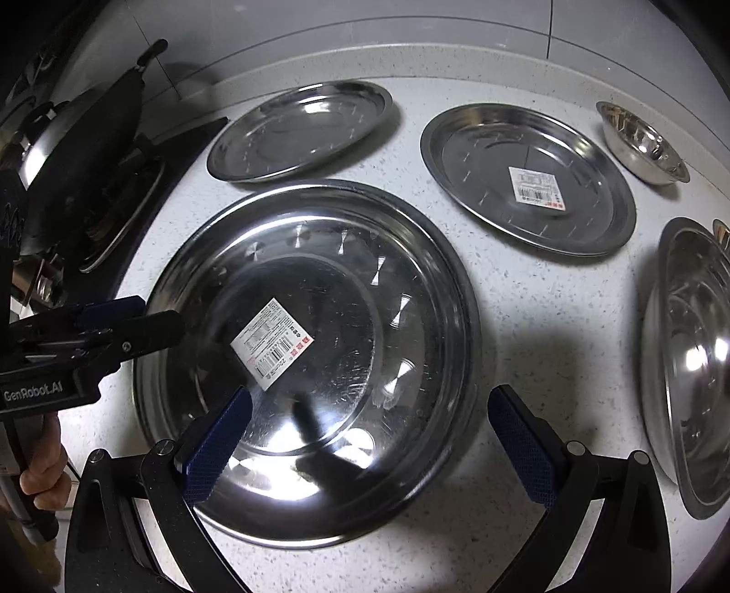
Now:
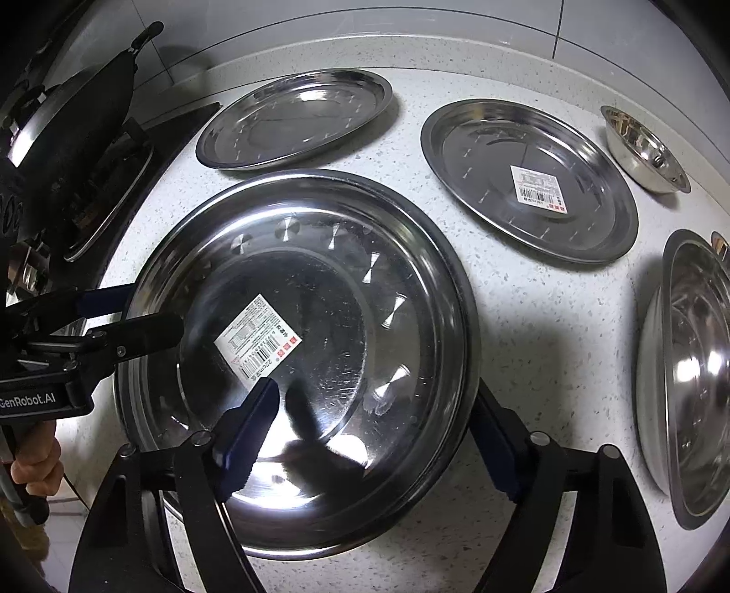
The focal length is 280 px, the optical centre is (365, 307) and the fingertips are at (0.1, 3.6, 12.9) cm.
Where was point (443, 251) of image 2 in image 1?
[444, 251]
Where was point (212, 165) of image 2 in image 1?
[223, 178]
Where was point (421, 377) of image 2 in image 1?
[426, 372]
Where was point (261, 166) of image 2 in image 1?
[270, 178]
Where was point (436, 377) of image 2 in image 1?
[441, 371]
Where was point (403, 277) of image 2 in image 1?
[408, 278]
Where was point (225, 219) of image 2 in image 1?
[238, 229]
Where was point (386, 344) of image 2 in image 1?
[392, 341]
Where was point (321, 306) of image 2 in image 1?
[332, 307]
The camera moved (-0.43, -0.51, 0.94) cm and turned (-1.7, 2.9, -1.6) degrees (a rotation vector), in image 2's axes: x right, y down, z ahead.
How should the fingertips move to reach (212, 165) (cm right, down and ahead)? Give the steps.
Same point in image 1: (223, 178)
Lens distortion: too large to triangulate
Estimated depth ≈ 19.3 cm
Right of the camera ≈ -13.3 cm
Down from the camera ≈ -12.3 cm
From the fingertips = (right, down, depth) - fingertips = (-13.3, -12.3, 19.3) - (0.1, 3.6, 12.9) = (-13.4, -15.9, 6.4) cm
Between the fingers? no
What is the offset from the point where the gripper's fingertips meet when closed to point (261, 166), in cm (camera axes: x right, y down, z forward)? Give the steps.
Same point in image 1: (270, 178)
Lens distortion: too large to triangulate
Estimated depth ≈ 19.7 cm
Right of the camera ≈ -8.5 cm
Down from the camera ≈ -11.5 cm
From the fingertips = (right, down, depth) - fingertips = (-8.5, -11.5, 19.7) - (0.1, 3.6, 12.9) = (-8.6, -15.1, 6.8) cm
Between the fingers? no
